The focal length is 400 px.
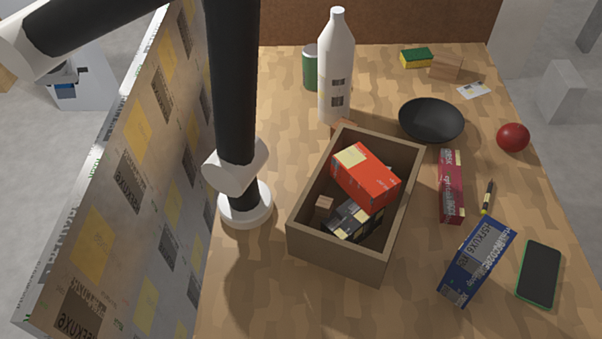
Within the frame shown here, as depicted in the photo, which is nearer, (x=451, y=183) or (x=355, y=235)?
(x=355, y=235)

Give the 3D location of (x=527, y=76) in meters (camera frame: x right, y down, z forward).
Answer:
(1.360, -0.558, 2.426)

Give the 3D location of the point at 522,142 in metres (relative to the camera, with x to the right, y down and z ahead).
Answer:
(0.531, -0.064, 0.970)

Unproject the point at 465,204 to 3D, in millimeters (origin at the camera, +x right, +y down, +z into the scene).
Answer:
(376, 79, 925)

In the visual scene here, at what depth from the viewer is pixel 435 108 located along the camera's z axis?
1103mm

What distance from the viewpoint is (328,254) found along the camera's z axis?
781 mm

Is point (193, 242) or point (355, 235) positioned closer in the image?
point (355, 235)

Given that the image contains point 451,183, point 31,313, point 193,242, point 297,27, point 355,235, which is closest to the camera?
point 31,313

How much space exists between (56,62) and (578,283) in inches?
41.22

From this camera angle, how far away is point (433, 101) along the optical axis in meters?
1.102

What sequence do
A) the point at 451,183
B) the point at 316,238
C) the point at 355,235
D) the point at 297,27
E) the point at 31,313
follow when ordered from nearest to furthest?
the point at 31,313 → the point at 316,238 → the point at 355,235 → the point at 451,183 → the point at 297,27

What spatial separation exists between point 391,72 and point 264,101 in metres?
0.402

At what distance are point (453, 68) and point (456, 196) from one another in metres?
0.450

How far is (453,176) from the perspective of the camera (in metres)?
0.930

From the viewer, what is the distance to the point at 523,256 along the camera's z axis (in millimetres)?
829

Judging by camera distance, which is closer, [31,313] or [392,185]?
[31,313]

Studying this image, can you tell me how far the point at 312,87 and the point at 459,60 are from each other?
42.9 cm

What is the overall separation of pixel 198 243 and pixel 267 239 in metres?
0.273

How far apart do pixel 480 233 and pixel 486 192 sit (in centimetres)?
28.4

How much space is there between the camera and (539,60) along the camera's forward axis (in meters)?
2.518

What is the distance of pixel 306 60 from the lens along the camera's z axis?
1.122 m

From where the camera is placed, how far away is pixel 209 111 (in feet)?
3.908

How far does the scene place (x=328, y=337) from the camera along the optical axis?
0.748 metres
